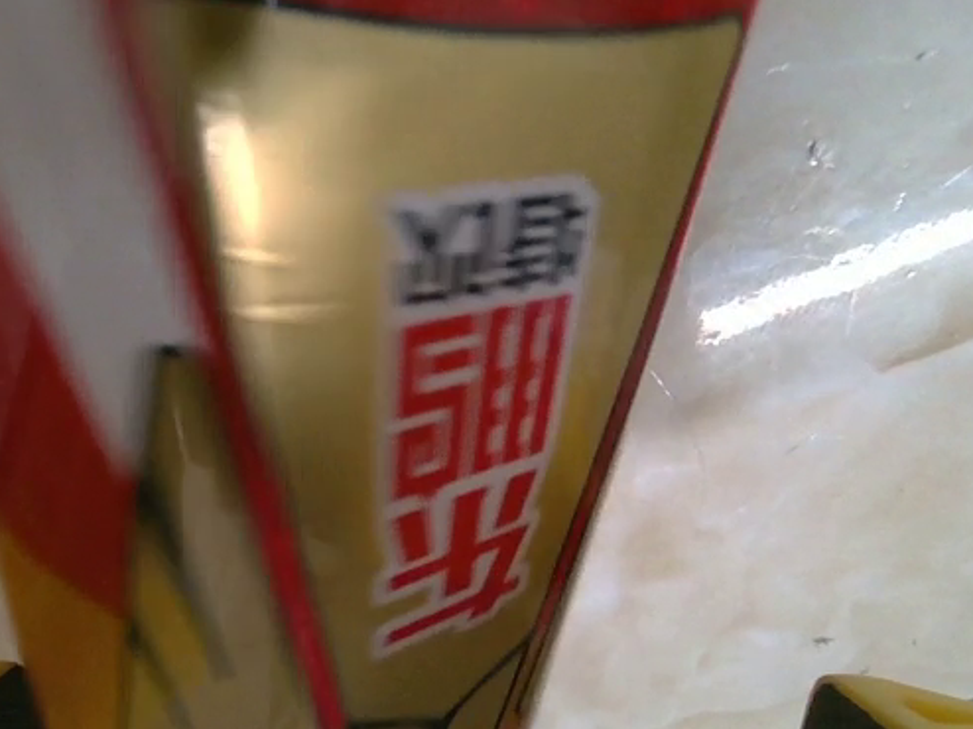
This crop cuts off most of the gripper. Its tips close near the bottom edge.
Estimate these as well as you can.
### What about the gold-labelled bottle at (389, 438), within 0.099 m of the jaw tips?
yes

